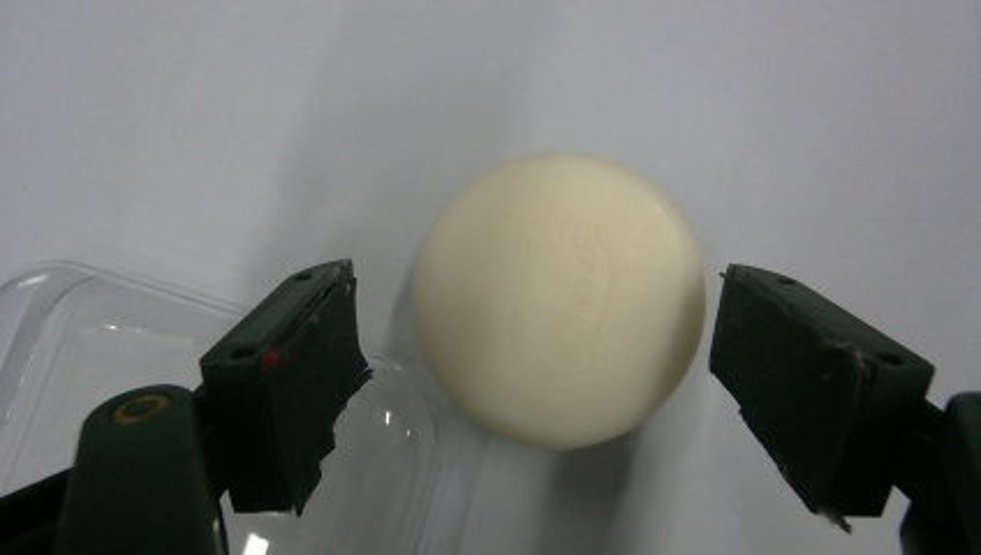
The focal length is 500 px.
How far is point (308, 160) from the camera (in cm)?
15.7
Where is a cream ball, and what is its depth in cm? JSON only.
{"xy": [563, 301], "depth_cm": 10.6}
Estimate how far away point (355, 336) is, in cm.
9.4
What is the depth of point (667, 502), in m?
0.13
